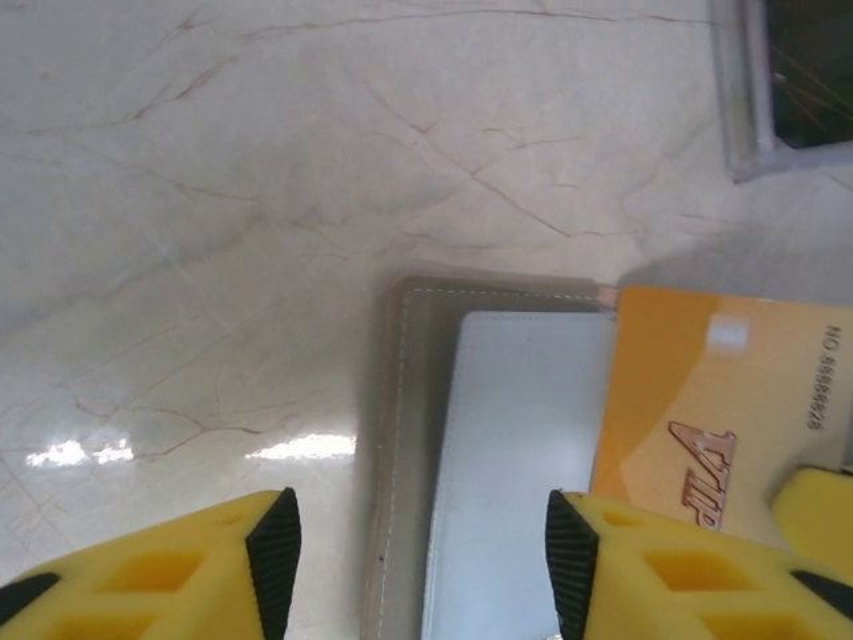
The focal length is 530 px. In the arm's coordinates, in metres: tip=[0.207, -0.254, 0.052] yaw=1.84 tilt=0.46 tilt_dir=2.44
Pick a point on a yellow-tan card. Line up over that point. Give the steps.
Yellow-tan card: pixel (729, 396)
Where the gripper would land: (365, 441)
Error right in the image ~ 0.087 m
Error up in the image ~ 0.007 m
Image right, in the arm's axes = (cos(yaw), sin(yaw)) = (cos(1.84), sin(1.84)) = (-0.266, 0.964)
Image up, in the arm's axes = (-sin(yaw), cos(yaw)) = (-0.964, -0.266)
Move = error right * image right + error up * image up = 0.087 * (-0.266, 0.964) + 0.007 * (-0.964, -0.266) = (-0.030, 0.082) m
Target = tip + move = (0.207, -0.254) + (-0.030, 0.082) = (0.177, -0.172) m
Length of the move = sqrt((-0.030)**2 + 0.082**2) = 0.087 m
Lined up to begin with (within 0.02 m)? 0.087 >= 0.02, so no
